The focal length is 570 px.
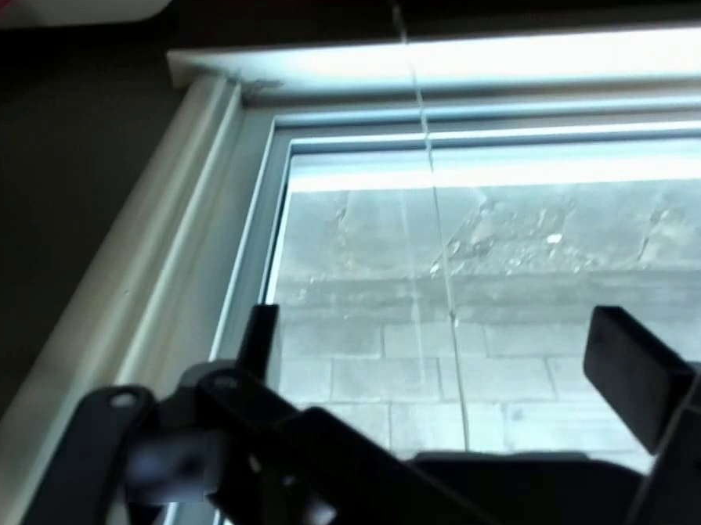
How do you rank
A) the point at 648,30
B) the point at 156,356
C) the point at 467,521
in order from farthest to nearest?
the point at 648,30
the point at 156,356
the point at 467,521

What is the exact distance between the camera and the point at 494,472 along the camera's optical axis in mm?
94

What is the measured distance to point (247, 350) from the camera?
0.130 metres

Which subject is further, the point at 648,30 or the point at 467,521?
the point at 648,30

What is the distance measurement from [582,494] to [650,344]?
60 millimetres

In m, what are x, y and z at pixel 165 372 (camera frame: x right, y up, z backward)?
(-0.120, -0.071, -0.368)

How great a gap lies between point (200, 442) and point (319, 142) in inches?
22.00

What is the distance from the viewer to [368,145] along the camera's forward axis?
652 millimetres

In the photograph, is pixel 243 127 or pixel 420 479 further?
pixel 243 127

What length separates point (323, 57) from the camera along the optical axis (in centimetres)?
63.1

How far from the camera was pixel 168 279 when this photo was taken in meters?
0.413

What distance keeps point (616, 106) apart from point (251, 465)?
2.196 feet

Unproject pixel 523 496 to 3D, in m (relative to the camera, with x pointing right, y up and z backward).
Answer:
(0.026, -0.036, -0.088)

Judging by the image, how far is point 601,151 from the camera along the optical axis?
0.657 metres

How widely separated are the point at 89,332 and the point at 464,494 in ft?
1.065

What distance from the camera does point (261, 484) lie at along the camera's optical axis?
0.322 feet

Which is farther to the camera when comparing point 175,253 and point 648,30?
point 648,30

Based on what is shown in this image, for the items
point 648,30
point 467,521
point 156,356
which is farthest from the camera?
point 648,30

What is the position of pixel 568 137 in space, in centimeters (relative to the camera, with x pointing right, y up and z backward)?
(23.9, 13.8, -64.8)

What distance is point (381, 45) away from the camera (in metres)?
0.627

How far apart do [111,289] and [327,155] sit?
339mm

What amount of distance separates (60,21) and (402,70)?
462mm

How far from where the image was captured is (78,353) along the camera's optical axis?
34.4 centimetres
